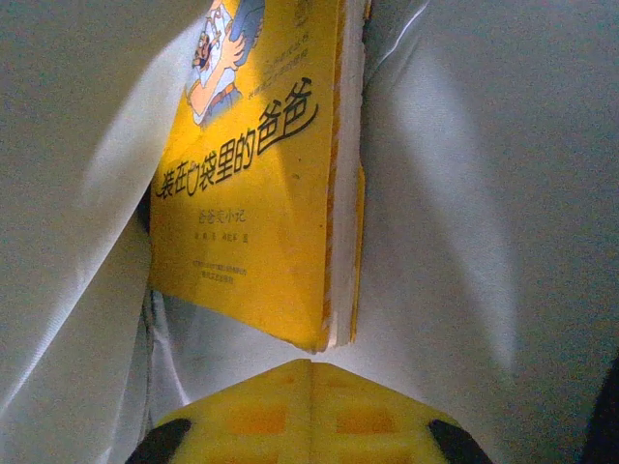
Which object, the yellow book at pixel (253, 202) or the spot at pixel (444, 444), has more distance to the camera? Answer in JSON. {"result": "yellow book at pixel (253, 202)"}
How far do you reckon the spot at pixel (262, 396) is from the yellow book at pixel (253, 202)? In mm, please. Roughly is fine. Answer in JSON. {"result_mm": 71}
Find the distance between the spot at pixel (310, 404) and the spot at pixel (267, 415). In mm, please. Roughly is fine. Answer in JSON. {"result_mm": 9}
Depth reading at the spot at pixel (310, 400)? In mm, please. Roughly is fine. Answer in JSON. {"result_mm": 71}
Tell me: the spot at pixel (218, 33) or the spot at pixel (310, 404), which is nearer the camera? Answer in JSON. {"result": "spot at pixel (310, 404)"}
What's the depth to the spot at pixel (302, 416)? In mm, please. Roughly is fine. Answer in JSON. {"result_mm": 65}
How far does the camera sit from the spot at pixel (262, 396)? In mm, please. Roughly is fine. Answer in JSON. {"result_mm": 73}
